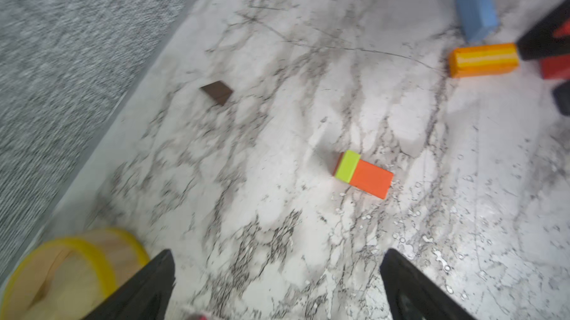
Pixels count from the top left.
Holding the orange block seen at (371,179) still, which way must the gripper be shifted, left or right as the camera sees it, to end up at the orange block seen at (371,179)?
right
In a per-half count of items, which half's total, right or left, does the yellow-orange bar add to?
right
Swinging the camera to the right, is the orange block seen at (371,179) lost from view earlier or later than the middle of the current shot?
later
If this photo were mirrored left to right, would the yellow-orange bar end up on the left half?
yes
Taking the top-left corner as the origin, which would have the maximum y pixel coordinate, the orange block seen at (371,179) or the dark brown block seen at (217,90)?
the orange block
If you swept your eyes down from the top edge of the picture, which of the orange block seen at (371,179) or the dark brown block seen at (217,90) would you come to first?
the dark brown block
